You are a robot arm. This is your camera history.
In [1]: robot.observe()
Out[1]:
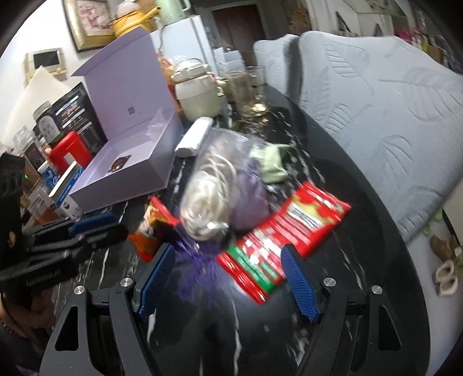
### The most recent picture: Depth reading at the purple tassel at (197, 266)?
roughly 16.3 cm

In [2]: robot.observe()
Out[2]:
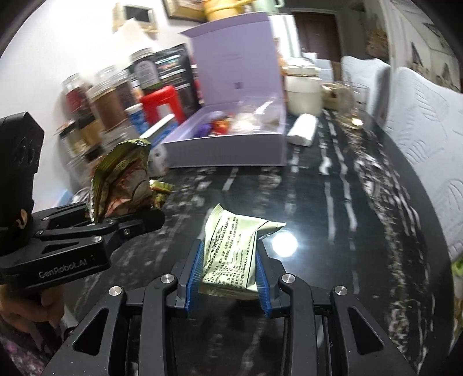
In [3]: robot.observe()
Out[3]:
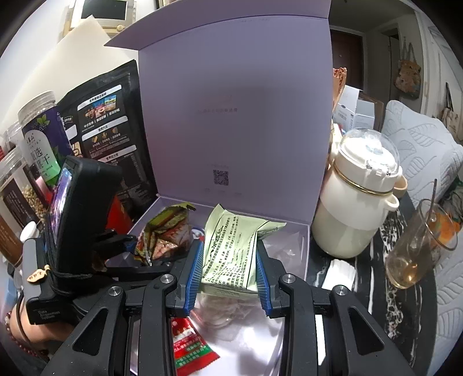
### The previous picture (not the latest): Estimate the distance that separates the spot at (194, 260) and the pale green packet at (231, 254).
roughly 2.8 cm

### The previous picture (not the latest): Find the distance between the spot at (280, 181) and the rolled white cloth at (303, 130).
roughly 14.6 cm

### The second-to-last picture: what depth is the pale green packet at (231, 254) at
roughly 11.2 cm

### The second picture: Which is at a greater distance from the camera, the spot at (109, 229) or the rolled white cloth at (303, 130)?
the rolled white cloth at (303, 130)

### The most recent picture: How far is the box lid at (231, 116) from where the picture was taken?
roughly 16.1 cm

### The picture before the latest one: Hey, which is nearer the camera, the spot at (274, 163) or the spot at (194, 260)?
the spot at (194, 260)

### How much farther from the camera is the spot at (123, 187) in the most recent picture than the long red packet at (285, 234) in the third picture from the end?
10.5 cm

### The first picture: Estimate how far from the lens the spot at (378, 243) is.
roughly 12.5 cm

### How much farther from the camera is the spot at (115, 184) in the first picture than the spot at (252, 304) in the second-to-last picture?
10.7 cm

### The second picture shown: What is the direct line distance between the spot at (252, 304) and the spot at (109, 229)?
roughly 13.5 cm

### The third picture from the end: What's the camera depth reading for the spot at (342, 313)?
roughly 4.9 cm

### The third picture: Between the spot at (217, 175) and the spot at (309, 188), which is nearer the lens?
the spot at (309, 188)

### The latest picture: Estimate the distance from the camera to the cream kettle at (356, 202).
roughly 14.5 cm

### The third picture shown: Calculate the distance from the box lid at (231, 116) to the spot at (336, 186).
roughly 13.0 cm

